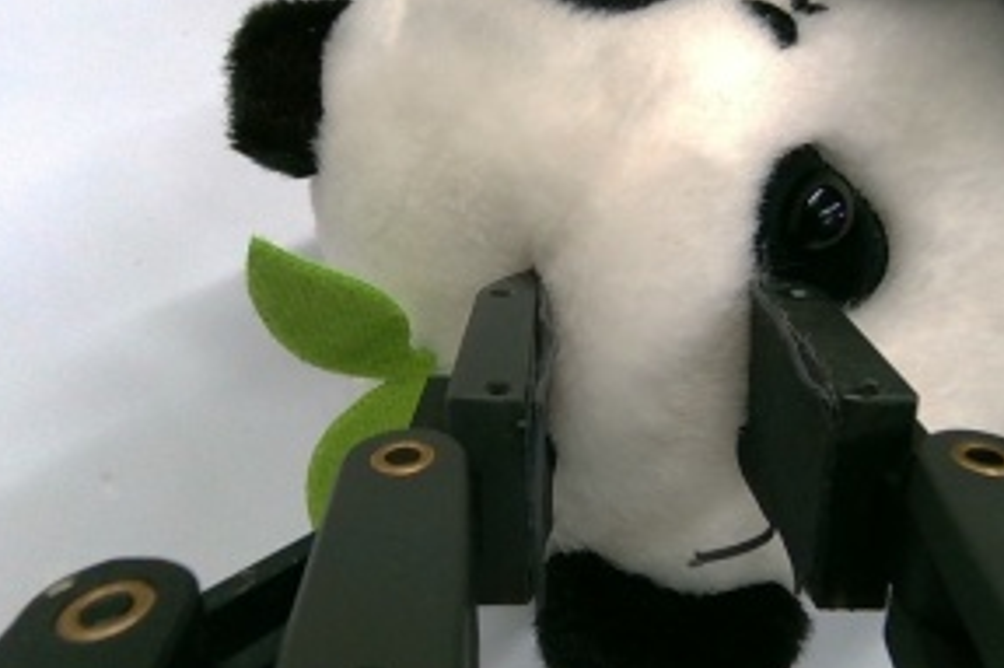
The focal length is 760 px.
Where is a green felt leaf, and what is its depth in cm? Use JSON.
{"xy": [330, 316], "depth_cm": 10.5}
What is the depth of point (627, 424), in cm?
9.4
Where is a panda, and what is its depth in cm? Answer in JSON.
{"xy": [645, 120], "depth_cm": 10.4}
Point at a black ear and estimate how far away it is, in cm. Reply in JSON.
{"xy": [274, 61], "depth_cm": 11.0}
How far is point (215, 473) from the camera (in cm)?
14.4
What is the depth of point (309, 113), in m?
0.11
